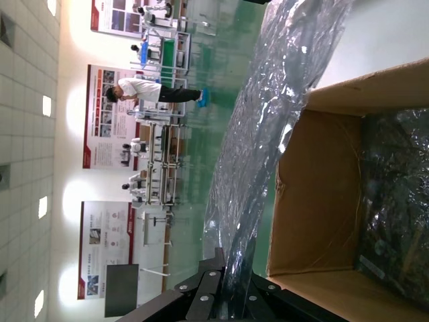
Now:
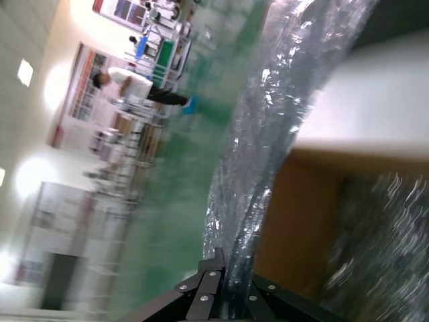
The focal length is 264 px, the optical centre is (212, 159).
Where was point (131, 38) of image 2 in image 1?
[132, 47]
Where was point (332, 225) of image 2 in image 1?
[358, 177]
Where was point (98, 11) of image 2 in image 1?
[96, 30]
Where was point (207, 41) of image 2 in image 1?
[206, 30]
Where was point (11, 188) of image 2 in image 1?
[57, 213]
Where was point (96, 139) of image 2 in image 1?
[122, 151]
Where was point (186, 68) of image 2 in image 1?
[191, 62]
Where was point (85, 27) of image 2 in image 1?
[88, 47]
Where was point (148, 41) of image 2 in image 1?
[149, 45]
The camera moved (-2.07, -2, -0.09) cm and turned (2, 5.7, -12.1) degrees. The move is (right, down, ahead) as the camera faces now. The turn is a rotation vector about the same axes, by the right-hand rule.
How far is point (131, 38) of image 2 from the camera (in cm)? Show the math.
Match in image 1: (132, 47)
Lens distortion: small
With the camera's turn undone = (132, 47) rotated by (-2, -5.7, 12.1) degrees = (129, 37)
Shift in x = 129 - 131 = -2 px, too small to triangulate
Depth by eye ≈ 577.6 cm
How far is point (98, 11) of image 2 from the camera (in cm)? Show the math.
Match in image 1: (96, 30)
Lens distortion: small
With the camera's turn undone = (96, 30) rotated by (-2, -5.7, 12.1) degrees = (96, 11)
Shift in x = 96 - 98 = -2 px, too small to triangulate
Depth by eye ≈ 561.9 cm
